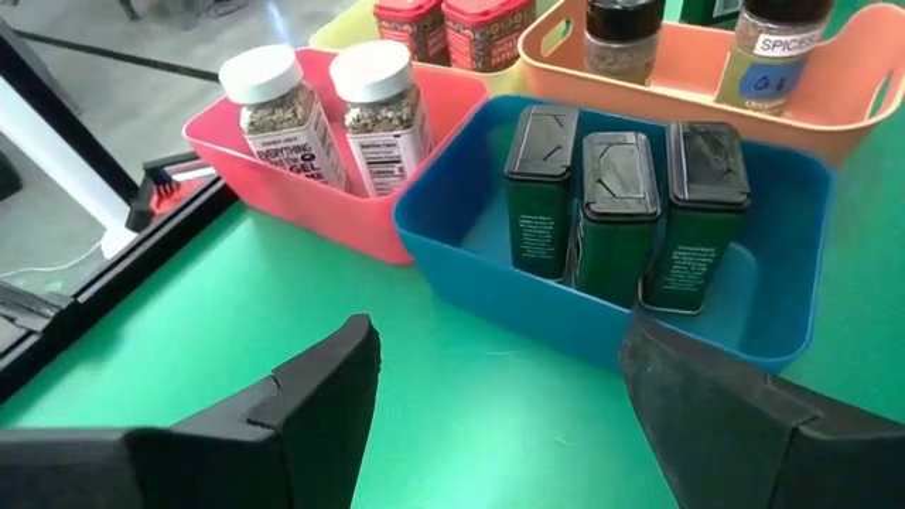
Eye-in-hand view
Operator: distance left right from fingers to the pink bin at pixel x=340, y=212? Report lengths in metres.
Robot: 0.081 m left
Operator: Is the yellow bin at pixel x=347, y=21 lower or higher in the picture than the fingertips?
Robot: higher
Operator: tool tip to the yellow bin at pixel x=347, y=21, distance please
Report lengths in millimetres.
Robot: 394 mm
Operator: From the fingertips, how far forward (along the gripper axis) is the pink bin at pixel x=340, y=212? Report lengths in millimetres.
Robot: 172 mm
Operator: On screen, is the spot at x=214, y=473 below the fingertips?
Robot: yes
